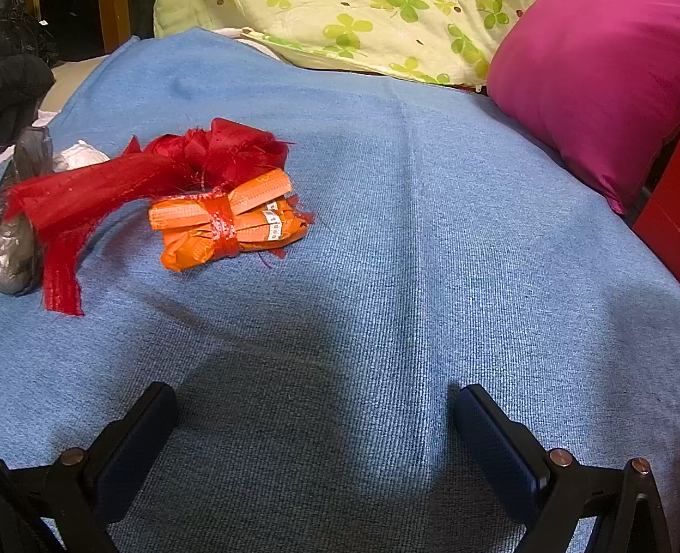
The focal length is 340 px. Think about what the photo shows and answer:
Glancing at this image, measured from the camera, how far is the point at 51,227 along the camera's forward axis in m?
0.08

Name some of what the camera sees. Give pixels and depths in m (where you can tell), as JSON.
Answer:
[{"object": "red mesh strip", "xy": [117, 191]}, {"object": "grey plastic bag", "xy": [11, 252]}, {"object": "blue cloth", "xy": [417, 241], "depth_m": 0.159}]

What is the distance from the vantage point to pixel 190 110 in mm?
312

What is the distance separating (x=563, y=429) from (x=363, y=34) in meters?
0.71

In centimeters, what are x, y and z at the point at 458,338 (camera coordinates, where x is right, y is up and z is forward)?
(4.7, -2.4, 12.4)

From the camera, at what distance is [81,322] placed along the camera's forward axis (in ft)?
0.39

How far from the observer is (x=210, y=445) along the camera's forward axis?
0.09 m

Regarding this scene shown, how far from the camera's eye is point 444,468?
9.1 centimetres

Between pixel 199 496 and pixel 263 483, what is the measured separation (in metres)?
0.02

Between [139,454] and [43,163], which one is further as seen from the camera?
[43,163]

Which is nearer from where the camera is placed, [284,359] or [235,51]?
[284,359]

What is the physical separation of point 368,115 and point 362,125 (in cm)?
3.2

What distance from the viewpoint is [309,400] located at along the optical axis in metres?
0.10

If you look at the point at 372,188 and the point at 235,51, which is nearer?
the point at 372,188

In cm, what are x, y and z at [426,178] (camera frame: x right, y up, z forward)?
(5.7, 6.3, 20.5)

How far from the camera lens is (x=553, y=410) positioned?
10.4cm

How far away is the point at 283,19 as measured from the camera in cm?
53.6

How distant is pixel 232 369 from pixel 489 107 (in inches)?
19.97
